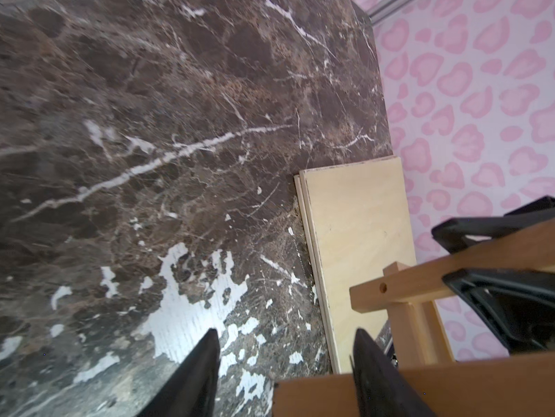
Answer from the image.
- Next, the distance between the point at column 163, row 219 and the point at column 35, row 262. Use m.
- About 0.074 meters
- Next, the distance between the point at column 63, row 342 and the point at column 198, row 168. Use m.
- About 0.145 meters
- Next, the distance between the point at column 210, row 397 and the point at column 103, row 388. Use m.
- About 0.140 meters
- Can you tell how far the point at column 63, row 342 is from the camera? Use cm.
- About 14.7 centimeters
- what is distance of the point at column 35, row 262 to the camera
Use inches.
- About 5.6 inches
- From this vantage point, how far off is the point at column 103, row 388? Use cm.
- About 15.7 centimeters
